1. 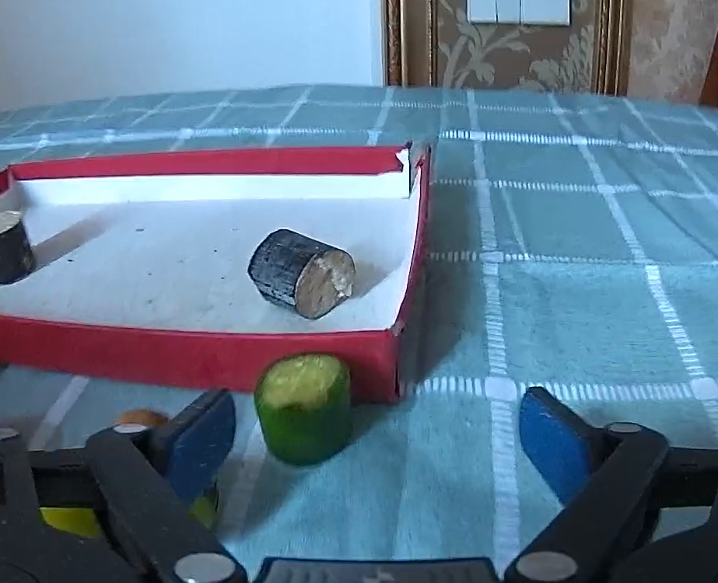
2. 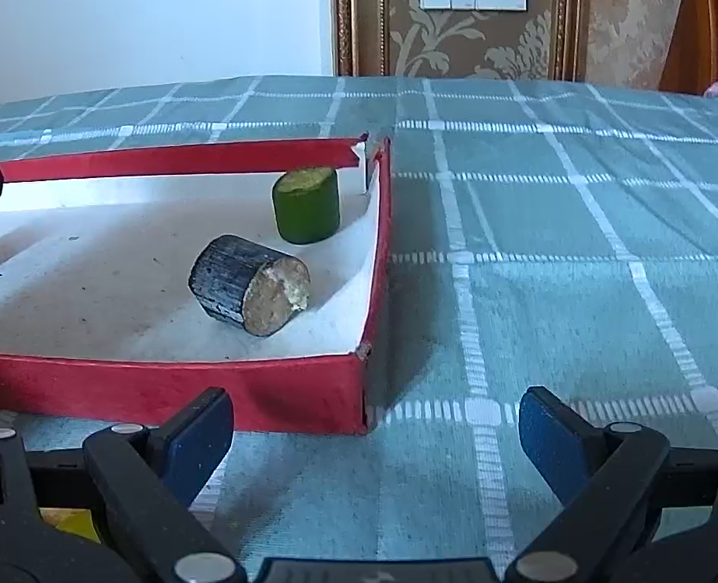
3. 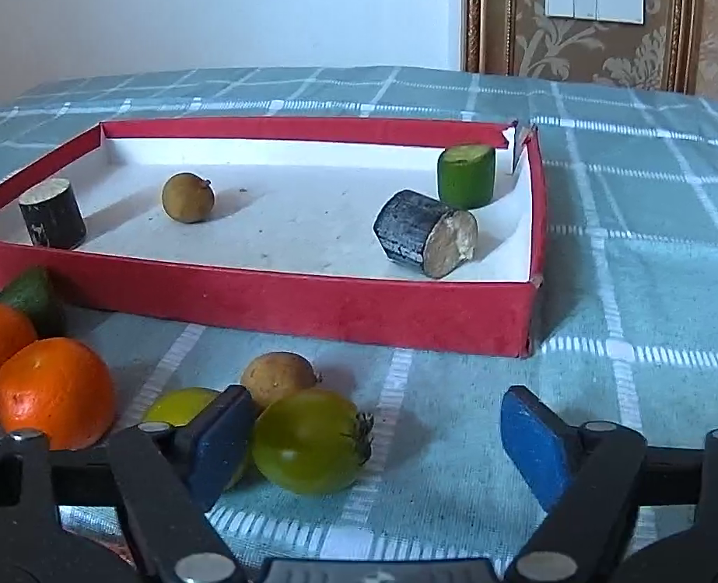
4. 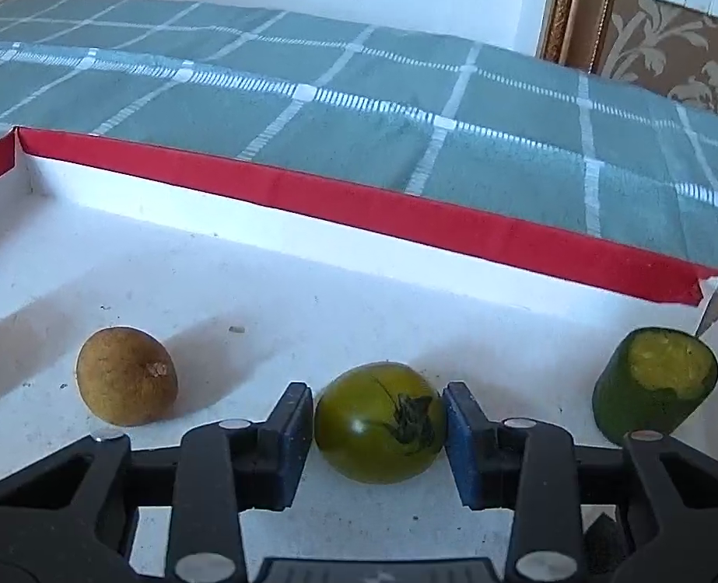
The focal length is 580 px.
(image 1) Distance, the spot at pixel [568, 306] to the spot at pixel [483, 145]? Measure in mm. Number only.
230

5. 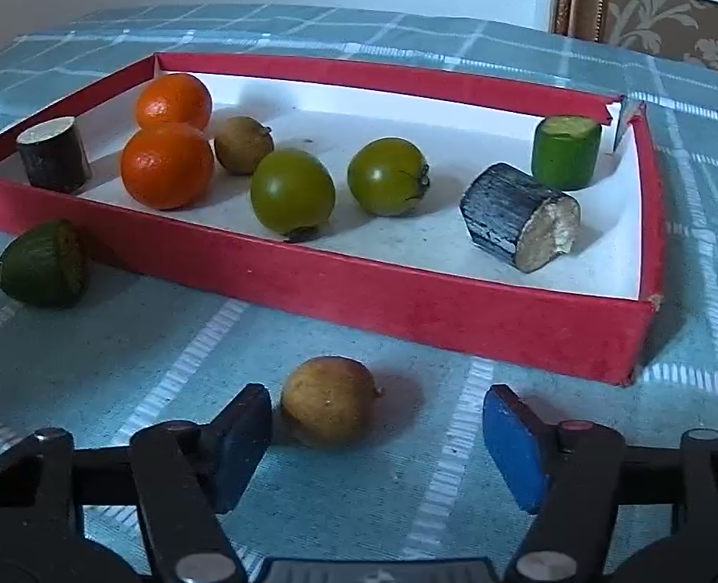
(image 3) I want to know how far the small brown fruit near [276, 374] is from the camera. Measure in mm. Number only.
192

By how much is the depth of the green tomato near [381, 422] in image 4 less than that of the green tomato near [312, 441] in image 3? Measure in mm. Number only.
33

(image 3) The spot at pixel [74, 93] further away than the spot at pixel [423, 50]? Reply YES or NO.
NO.

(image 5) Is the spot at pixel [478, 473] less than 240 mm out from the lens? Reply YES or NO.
YES.

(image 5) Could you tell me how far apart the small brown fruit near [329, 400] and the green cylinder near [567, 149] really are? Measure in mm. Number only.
179

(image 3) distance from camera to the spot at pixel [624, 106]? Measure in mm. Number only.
528

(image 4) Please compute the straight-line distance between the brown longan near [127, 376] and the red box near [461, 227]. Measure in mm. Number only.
125

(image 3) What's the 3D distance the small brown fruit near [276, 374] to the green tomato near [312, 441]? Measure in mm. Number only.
38

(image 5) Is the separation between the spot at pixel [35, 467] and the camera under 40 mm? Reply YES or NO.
NO.

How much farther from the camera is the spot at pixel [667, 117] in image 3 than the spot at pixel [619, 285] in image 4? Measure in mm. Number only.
299

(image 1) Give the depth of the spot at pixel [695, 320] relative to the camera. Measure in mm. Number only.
252

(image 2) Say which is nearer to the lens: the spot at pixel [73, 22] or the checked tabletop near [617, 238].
checked tabletop near [617, 238]

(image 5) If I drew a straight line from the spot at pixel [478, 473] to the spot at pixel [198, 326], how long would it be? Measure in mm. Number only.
109

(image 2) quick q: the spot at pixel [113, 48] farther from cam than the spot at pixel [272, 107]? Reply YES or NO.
YES.

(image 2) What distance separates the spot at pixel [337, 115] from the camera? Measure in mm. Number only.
489

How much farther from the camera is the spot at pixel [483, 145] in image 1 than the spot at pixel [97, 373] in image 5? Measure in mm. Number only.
280

